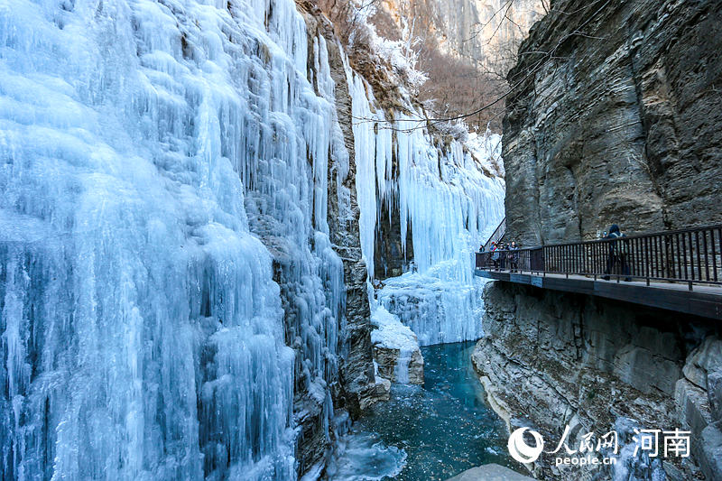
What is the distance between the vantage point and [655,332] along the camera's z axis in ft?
15.3

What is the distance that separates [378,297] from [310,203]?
10705 mm

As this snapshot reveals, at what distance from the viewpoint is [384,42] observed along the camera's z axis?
79.7 feet

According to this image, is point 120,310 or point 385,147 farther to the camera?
point 385,147

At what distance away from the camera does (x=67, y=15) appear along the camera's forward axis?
4.26 m

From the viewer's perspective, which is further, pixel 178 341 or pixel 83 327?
pixel 178 341

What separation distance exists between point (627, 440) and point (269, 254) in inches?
245

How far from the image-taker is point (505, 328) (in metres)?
11.0

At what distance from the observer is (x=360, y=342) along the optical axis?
942 centimetres

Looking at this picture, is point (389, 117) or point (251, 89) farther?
point (389, 117)

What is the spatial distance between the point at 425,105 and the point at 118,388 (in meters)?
28.5

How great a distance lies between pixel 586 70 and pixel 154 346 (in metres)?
10.3

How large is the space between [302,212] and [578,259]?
266 inches

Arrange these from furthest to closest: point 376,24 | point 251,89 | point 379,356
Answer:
point 376,24 → point 379,356 → point 251,89

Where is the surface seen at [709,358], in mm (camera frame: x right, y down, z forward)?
(4003, 1357, 3604)

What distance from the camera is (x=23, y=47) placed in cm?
364

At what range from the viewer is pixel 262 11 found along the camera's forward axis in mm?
7855

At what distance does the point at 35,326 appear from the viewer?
9.68 ft

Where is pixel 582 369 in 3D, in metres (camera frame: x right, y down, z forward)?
(4.53, 2.64, 6.42)

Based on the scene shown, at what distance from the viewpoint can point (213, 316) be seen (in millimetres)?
4570

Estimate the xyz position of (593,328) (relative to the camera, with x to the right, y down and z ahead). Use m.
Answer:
(4.62, 1.74, 6.25)

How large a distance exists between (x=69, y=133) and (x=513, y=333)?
11.6 meters

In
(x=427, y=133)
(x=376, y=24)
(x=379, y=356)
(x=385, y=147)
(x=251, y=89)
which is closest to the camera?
(x=251, y=89)
